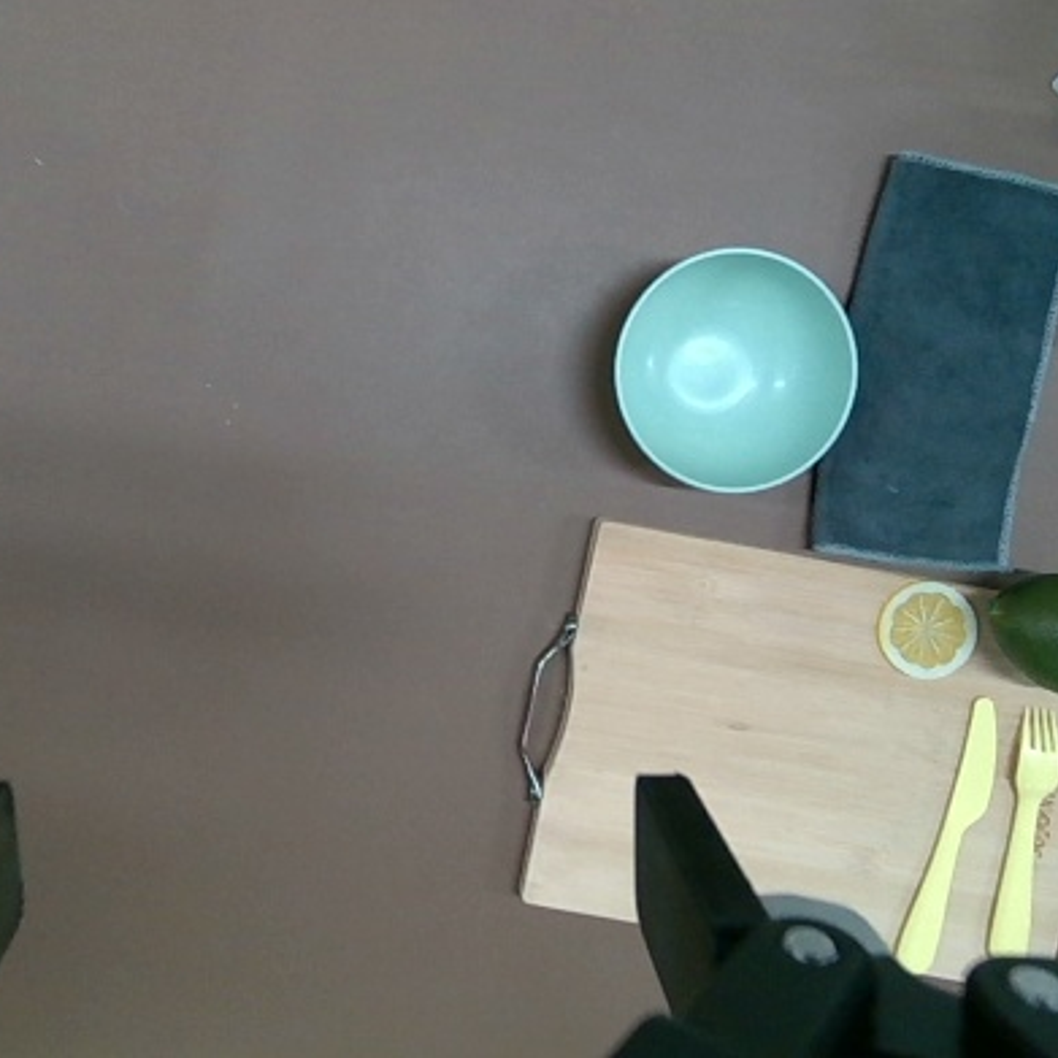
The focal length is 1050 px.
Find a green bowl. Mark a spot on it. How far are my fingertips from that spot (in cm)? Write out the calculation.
Where the fingertips would meet: at (329, 794), depth ≈ 16.4 cm
Green bowl: at (737, 366), depth ≈ 60.7 cm
Forward = object depth - fingertip depth = 60.7 - 16.4 = 44.3 cm
Right of the fingertips ≈ 20.7 cm
Down from the fingertips ≈ -8.7 cm
Total distance = √(forward² + right² + down²) = √(44.3² + 20.7² + (-8.7)²) = 49.7 cm
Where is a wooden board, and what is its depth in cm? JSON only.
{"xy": [759, 734], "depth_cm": 62.2}
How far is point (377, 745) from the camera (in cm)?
63.0
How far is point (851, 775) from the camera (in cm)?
62.4
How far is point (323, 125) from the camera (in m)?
0.61
